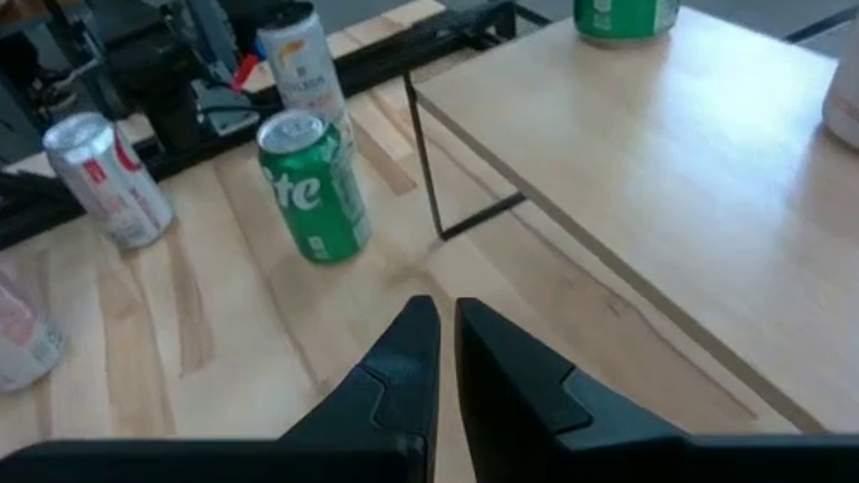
Operator: What's the range from the camera to the red can at x=98, y=165? A rough figure will do.
Robot: ~476mm
Operator: Quick check: width of the red can at x=98, y=165? A rough figure will do.
Robot: ~63mm
Operator: Please, the length of the red can at x=98, y=165? A rough figure will do.
Robot: ~132mm
